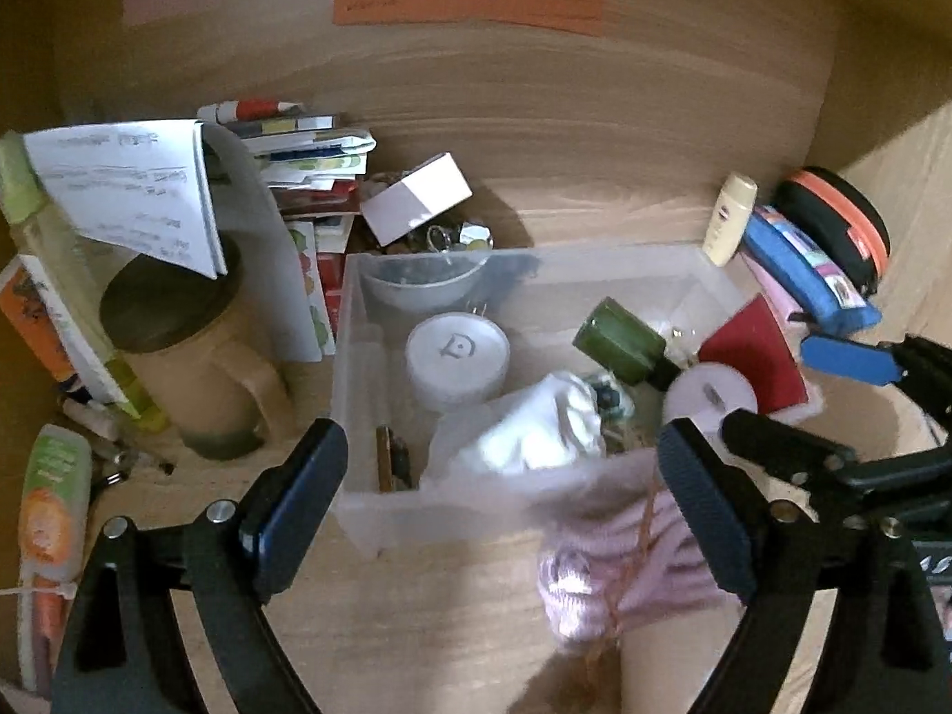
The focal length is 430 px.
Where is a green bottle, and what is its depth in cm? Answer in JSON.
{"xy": [616, 339], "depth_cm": 31.7}
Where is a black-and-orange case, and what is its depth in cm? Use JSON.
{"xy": [840, 221], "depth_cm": 34.6}
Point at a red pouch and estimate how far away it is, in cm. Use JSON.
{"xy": [754, 352], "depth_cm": 23.7}
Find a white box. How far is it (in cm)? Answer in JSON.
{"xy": [417, 197], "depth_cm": 30.9}
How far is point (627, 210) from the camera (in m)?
0.438
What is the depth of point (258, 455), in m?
0.260
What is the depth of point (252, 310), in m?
0.230
